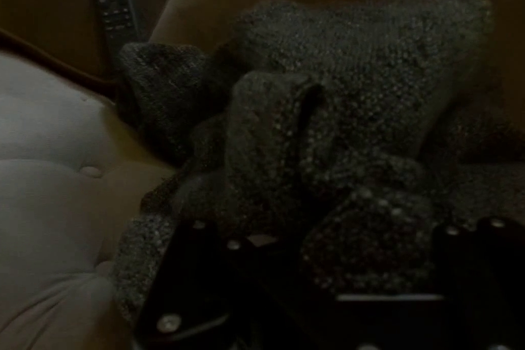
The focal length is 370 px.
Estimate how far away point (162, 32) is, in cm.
47.9
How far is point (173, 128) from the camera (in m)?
0.428
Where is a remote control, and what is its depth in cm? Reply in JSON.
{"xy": [116, 16], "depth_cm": 47.8}
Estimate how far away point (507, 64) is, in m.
0.431
